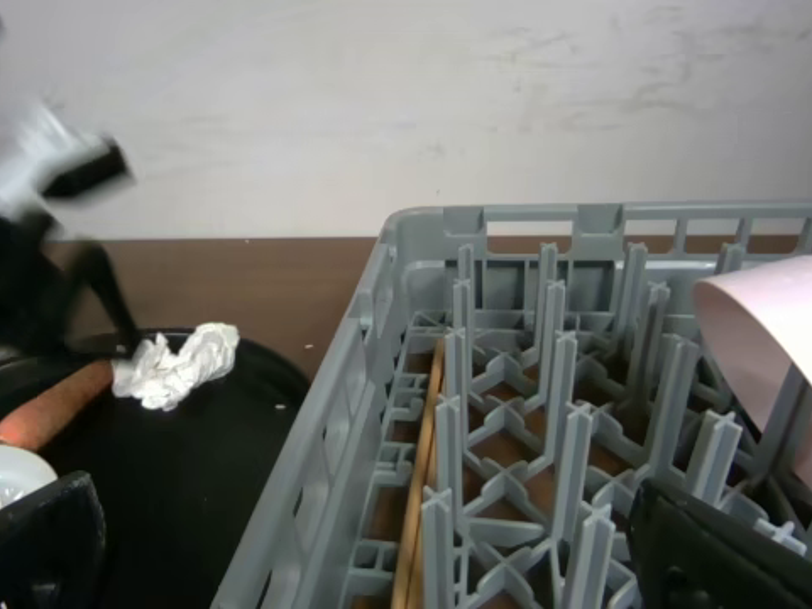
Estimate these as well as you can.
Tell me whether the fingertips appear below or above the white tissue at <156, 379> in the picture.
Below.

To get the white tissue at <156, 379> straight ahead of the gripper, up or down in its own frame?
Down.

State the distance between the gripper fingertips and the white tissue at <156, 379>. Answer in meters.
About 0.338 m.

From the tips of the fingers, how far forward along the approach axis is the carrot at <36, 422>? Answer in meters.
About 0.222 m.

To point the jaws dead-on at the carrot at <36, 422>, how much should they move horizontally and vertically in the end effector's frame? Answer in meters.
Left by 0.214 m; down by 0.151 m.

